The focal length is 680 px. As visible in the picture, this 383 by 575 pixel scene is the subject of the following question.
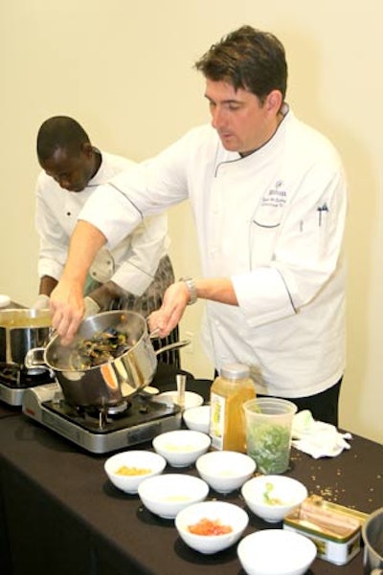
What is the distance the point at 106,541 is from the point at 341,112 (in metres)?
1.82

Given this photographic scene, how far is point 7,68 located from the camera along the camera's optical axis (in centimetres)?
420

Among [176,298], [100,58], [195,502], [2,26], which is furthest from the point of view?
[2,26]

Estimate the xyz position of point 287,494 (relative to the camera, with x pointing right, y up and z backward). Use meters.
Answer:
(0.16, -0.35, -1.14)

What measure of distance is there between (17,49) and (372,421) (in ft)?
9.96

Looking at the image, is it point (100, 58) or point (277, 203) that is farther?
point (100, 58)

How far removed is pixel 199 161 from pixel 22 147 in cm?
279

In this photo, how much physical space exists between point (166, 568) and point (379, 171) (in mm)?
1738

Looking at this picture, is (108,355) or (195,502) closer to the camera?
(195,502)

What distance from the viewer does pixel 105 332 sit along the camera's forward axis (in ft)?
4.94

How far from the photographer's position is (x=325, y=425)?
4.65ft

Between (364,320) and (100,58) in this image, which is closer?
(364,320)

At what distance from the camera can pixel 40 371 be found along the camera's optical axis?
1.66 meters

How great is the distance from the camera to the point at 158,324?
4.51 feet

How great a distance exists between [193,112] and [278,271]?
174 cm

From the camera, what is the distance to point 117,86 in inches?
134

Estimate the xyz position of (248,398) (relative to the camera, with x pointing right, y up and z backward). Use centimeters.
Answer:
(11, -21, -129)

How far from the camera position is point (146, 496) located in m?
1.11

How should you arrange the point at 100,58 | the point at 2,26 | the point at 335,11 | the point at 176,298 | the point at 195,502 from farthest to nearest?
the point at 2,26
the point at 100,58
the point at 335,11
the point at 176,298
the point at 195,502

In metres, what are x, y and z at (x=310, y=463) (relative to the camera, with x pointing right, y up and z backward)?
(0.23, -0.33, -1.28)

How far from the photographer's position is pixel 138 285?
83.4 inches

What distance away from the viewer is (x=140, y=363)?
4.29 feet

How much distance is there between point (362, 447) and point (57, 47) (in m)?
3.12
